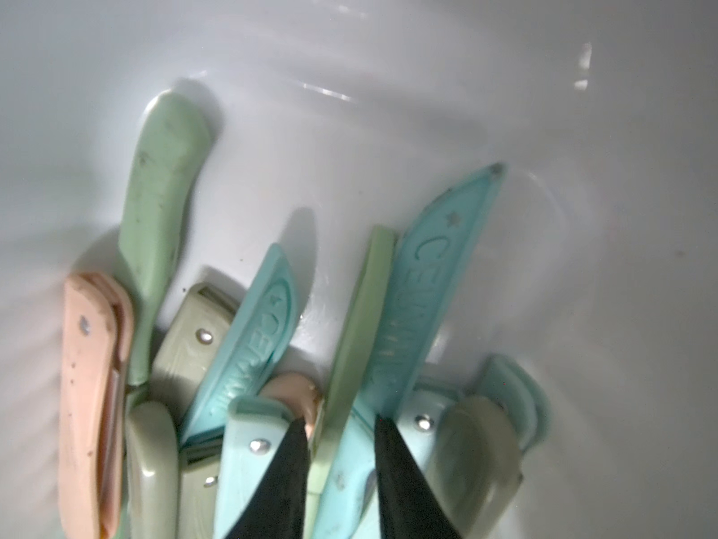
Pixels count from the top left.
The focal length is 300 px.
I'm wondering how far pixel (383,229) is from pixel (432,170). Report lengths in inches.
0.8
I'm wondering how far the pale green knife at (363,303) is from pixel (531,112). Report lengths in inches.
2.5
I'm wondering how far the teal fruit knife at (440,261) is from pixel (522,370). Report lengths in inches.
1.7
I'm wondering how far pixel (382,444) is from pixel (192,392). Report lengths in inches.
2.5
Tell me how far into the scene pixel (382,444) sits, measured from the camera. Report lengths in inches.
3.3
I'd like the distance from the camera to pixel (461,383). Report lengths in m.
0.100
